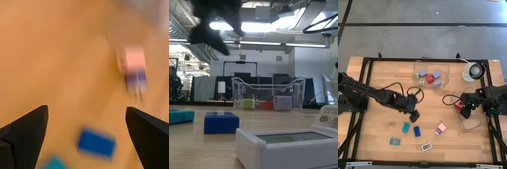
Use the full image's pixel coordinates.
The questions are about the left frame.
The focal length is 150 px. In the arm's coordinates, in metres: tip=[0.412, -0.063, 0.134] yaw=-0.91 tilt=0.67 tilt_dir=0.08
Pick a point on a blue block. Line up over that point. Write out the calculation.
Blue block: at (96, 143)
Going straight down, the gripper lands at: (43, 114)
Offset right in the image ≈ 0.093 m
Offset up in the image ≈ -0.048 m
Image right, in the arm's axes = (cos(yaw), sin(yaw)) = (cos(-0.91), sin(-0.91)) = (0.614, -0.790)
Image up, in the arm's axes = (-sin(yaw), cos(yaw)) = (0.790, 0.614)
Move = offset right · image right + offset up · image up = 0.093 · (0.614, -0.790) + (-0.048) · (0.790, 0.614) = (0.019, -0.103) m
Target = tip + move = (0.412, -0.063) + (0.019, -0.103) = (0.431, -0.166) m
Distance to move = √(0.019² + (-0.103)²) = 0.105 m
Lined up already (within 0.02 m)? 0.105 ≥ 0.02, so no
